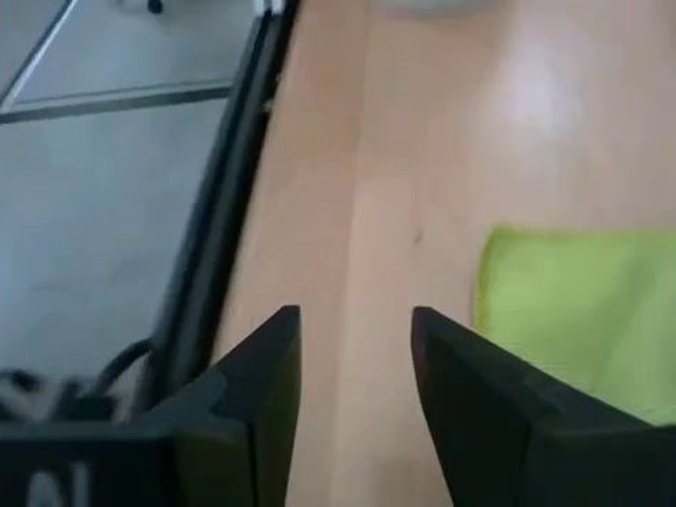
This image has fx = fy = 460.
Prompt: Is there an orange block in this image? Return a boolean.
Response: False

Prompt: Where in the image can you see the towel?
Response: (630, 324)

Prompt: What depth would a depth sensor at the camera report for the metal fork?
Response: Can't see any metal fork

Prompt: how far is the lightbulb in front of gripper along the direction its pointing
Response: No lightbulb visible

